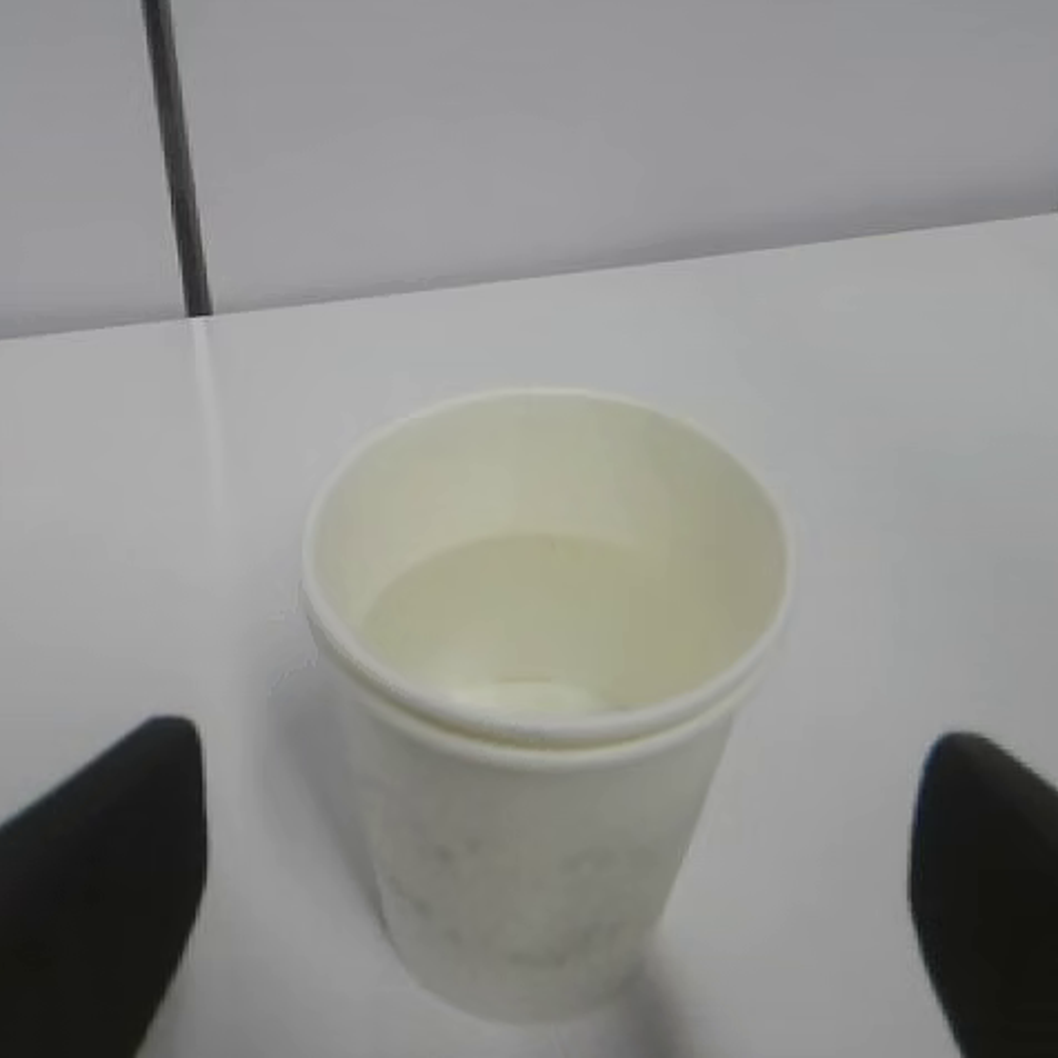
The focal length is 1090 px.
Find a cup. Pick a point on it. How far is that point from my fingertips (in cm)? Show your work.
Where the fingertips would meet: at (572, 776), depth ≈ 12.0 cm
Cup: at (547, 574), depth ≈ 19.8 cm
Forward = object depth - fingertip depth = 19.8 - 12.0 = 7.8 cm
Right of the fingertips ≈ -0.3 cm
Down from the fingertips ≈ -1.6 cm
Straight-line distance = √(forward² + right² + down²) = √(7.8² + (-0.3)² + (-1.6)²) = 8.0 cm
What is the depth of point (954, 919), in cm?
10.9
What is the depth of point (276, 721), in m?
0.23
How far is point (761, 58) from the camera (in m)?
0.41
